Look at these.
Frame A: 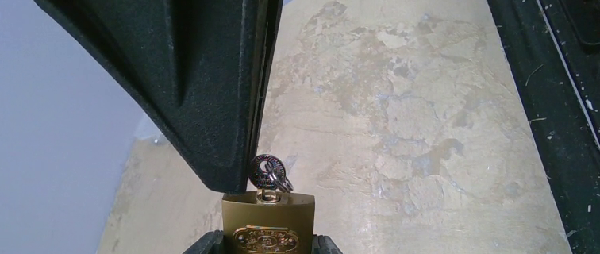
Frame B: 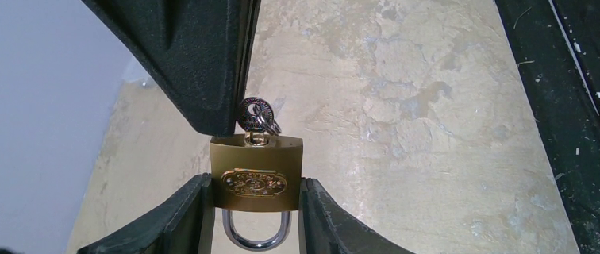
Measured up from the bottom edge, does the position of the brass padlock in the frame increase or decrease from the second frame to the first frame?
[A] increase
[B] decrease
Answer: B
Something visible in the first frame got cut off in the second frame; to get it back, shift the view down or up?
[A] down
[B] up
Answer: B
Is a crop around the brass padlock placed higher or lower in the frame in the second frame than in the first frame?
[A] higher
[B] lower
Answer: A
